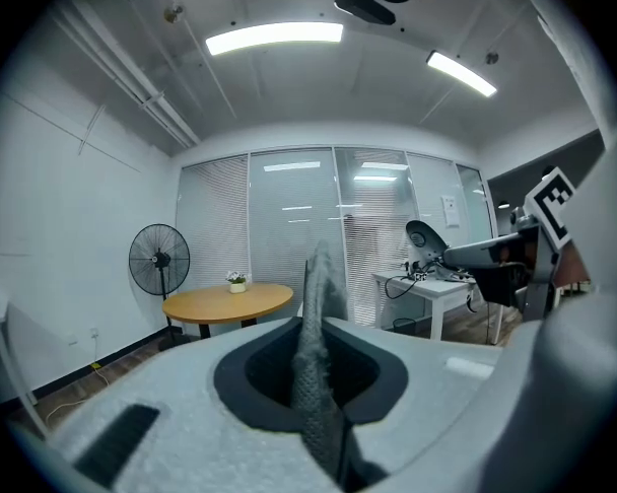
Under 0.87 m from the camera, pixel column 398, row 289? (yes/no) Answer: no
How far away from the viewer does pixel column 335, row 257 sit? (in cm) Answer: approximately 173.4 cm
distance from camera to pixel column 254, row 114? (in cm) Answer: approximately 176.6 cm
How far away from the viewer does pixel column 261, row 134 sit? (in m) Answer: approximately 1.764 m
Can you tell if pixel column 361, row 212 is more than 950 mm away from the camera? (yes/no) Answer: yes
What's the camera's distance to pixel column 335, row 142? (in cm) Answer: approximately 180.7 cm
